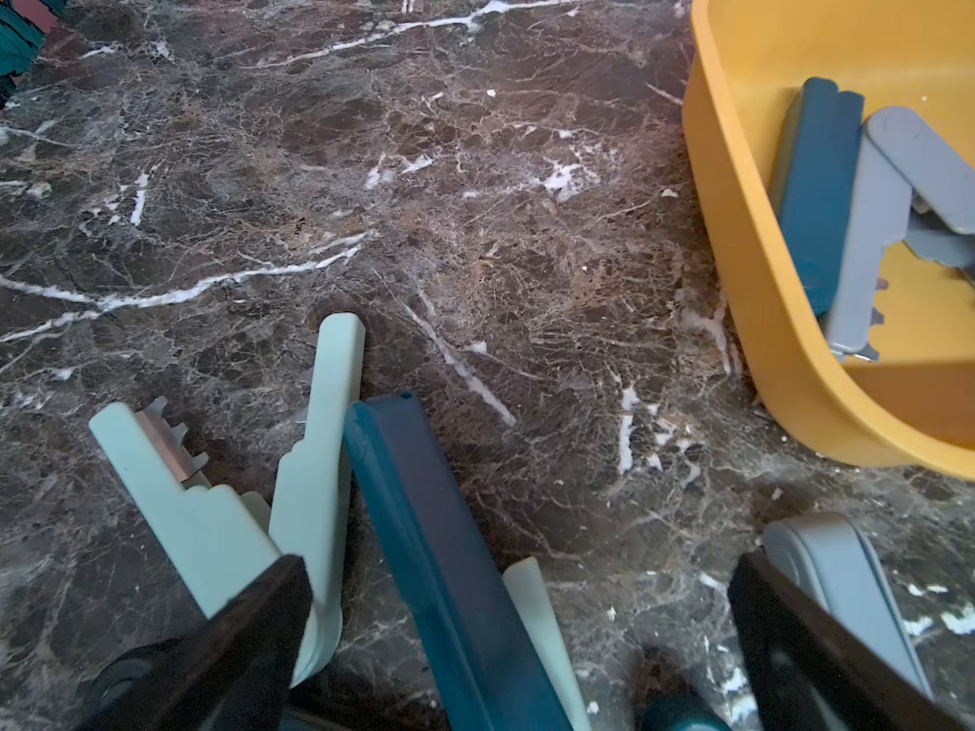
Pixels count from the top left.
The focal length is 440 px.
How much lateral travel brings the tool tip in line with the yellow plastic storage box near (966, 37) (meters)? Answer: right by 0.269
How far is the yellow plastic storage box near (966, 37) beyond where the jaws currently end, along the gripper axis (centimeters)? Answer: 24.3
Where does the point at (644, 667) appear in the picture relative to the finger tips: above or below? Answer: below
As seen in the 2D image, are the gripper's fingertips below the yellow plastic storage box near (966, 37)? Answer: yes
